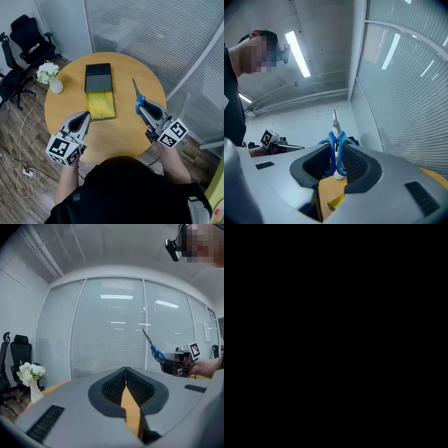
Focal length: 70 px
Query: Depth to point 123,282, please. Report lengths in centimeters.
Result: 97cm
Query: Depth to point 95,301, please. Report lengths in centimeters.
Result: 98cm
Query: Depth to point 167,291, please. Report lengths in centimeters.
Result: 85cm
Query: Depth to point 148,335, please. Report lengths in centimeters.
Result: 81cm
Query: Depth to point 112,305, please. Report lengths in centimeters.
Result: 93cm
